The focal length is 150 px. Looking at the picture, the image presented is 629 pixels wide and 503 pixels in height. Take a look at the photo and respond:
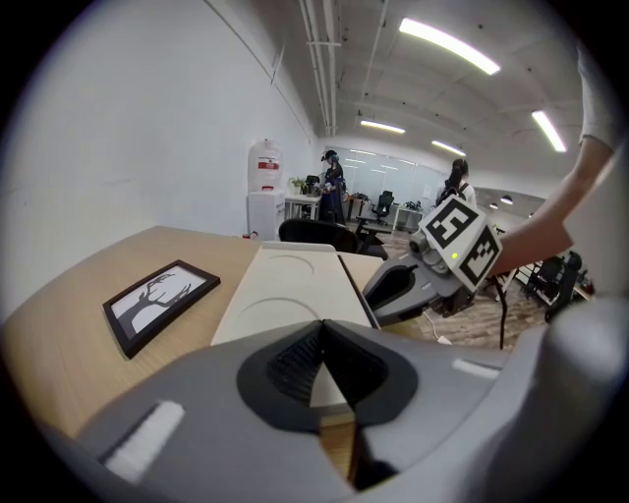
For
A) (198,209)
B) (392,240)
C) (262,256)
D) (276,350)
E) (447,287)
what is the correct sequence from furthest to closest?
(392,240), (198,209), (262,256), (447,287), (276,350)

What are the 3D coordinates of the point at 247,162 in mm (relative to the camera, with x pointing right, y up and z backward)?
(-627, 809, -1168)

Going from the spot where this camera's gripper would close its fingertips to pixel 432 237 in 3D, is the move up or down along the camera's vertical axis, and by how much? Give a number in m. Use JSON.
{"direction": "up", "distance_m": 0.070}

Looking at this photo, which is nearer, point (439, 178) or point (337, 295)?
point (337, 295)

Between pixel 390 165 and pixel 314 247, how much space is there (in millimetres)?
5152

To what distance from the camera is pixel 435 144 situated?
333.3cm

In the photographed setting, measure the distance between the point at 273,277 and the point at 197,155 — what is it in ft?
3.279

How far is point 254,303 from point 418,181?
18.241 feet

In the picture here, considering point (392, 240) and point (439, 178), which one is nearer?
point (392, 240)

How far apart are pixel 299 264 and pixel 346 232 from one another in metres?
0.493

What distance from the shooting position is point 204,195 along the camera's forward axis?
2.634 ft

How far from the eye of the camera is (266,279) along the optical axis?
18.0cm

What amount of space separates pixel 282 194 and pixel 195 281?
1.345 metres

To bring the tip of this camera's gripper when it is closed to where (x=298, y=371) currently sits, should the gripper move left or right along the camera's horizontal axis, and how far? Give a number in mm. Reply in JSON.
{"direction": "left", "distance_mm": 18}

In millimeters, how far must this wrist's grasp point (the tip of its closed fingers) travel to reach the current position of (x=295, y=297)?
58

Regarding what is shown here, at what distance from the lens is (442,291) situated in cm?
12.8

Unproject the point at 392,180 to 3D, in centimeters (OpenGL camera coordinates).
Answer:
(243.8, 224.4, -413.8)

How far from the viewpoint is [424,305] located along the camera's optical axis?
5.78 inches

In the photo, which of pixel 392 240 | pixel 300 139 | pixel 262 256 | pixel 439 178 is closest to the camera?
pixel 262 256

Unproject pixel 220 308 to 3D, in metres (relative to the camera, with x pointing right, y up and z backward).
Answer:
(-0.154, -0.094, -0.206)

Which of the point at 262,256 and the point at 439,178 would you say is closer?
the point at 262,256

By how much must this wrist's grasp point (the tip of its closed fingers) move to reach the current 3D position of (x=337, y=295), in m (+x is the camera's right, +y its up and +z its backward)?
(0.018, 0.000, -0.062)

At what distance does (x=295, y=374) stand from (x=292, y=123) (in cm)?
289.8

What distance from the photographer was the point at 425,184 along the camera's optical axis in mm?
3919

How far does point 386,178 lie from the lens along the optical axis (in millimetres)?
4166

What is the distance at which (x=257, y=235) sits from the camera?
1218 millimetres

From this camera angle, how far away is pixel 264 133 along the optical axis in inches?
51.70
